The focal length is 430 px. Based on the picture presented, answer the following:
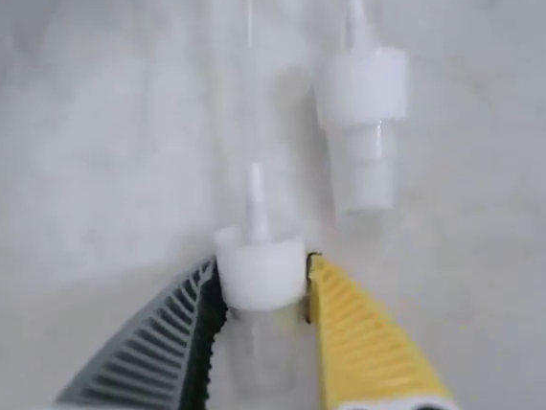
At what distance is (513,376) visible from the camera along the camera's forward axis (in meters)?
0.126

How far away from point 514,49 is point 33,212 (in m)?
0.141

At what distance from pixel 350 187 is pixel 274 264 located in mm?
30

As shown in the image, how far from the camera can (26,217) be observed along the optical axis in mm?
123

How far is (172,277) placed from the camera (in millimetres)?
124

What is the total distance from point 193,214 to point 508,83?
3.73 inches

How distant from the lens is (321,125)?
11.8cm

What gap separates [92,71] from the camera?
11.9cm

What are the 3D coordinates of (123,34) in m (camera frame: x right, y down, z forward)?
(-0.041, -0.046, 0.119)

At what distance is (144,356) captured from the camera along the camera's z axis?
8.9 centimetres

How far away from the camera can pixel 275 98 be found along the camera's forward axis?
11.9cm

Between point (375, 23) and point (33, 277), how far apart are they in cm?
11.9

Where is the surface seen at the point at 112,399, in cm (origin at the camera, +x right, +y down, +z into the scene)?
(-2.9, 3.6, 7.9)

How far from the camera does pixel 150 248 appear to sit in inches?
4.85

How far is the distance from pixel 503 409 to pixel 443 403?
0.067 metres

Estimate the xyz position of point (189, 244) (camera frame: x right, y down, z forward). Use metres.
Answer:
(-0.024, 0.011, 0.123)

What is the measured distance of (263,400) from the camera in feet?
0.418

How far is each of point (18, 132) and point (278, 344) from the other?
93 millimetres
